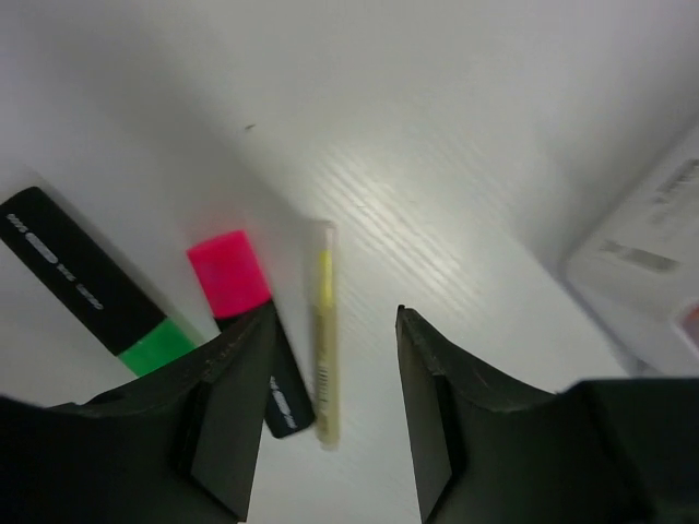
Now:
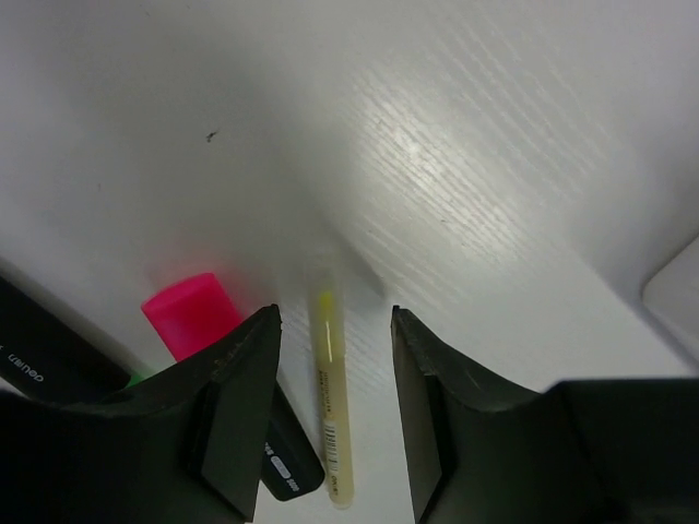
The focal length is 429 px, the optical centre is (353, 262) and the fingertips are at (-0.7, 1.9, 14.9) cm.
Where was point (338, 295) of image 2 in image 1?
[335, 255]
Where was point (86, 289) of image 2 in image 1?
[139, 236]
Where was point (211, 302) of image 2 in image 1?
[242, 249]
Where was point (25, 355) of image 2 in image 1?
[89, 286]
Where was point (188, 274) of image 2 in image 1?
[223, 230]
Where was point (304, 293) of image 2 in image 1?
[310, 249]
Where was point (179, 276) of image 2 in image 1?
[215, 232]
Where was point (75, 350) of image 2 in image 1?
[127, 287]
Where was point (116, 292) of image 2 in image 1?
[162, 242]
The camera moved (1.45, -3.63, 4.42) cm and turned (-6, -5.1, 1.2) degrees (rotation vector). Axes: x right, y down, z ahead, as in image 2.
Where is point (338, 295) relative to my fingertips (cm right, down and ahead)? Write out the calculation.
In image 1: (335, 255)
Lens distortion: small
Without the rotation = (335, 255) rotated by (6, 5.1, -1.2) degrees = (373, 210)
Shift in y = 210 − 295 = -85 px
Pixels from centre = 210 − 262 = -52 px
Depth = (focal length × move down − pixels from centre × move ahead) ÷ shift = (429 × (-3.63) − (-52) × 4.42) ÷ (-85) = (-1557.27 − (-229.84)) ÷ (-85) = -1327.43 ÷ (-85) = 15.6 cm
Right of the camera = (x − centre x) × depth ÷ focal length = (338 − 353) × 15.6 ÷ 429 = -0.5 cm
Down from the camera = (y − centre y) × depth ÷ focal length = (295 − 262) × 15.6 ÷ 429 = 1.2 cm
From the fingertips = (right, down, depth) − fingertips = (-0.5, 1.2, 15.6) − (-0.7, 1.9, 14.9) = (0.2, -0.7, 0.7) cm
Would closing now pinch that exact spot? maybe
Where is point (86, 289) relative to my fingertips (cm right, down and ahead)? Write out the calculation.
In image 1: (139, 236)
Lens distortion: small
Without the rotation = (139, 236) rotated by (6, 5.1, -1.2) degrees = (182, 196)
Shift in x = 182 − 86 = 96 px
Pixels from centre = 182 − 353 = -171 px
Depth = (focal length × move right − pixels from centre × move ahead) ÷ shift = (429 × 1.45 − (-171) × 4.42) ÷ 96 = (622.05 − (-755.82)) ÷ 96 = 1377.87 ÷ 96 = 14.4 cm
Right of the camera = (x − centre x) × depth ÷ focal length = (86 − 353) × 14.4 ÷ 429 = -9.0 cm
Down from the camera = (y − centre y) × depth ÷ focal length = (289 − 262) × 14.4 ÷ 429 = 0.9 cm
From the fingertips = (right, down, depth) − fingertips = (-9.0, 0.9, 14.4) − (-0.7, 1.9, 14.9) = (-8.3, -1.0, -0.5) cm
Would closing now pinch that exact spot? no
